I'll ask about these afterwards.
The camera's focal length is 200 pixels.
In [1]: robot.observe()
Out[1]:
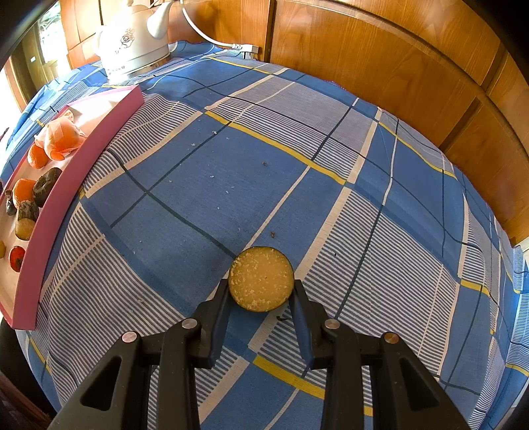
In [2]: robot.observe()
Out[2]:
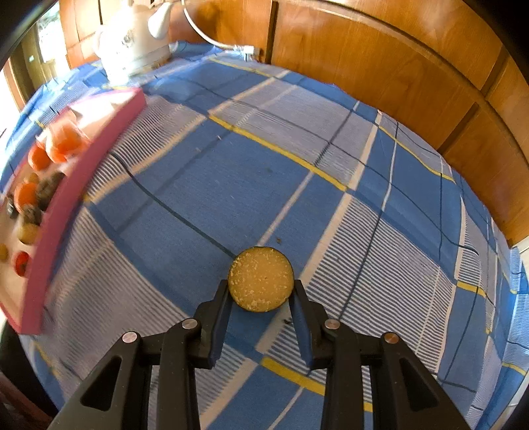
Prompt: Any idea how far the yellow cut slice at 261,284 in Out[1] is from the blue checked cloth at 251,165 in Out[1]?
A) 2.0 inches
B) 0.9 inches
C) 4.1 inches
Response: C

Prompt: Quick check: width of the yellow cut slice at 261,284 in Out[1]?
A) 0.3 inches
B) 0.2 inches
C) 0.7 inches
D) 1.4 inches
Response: D

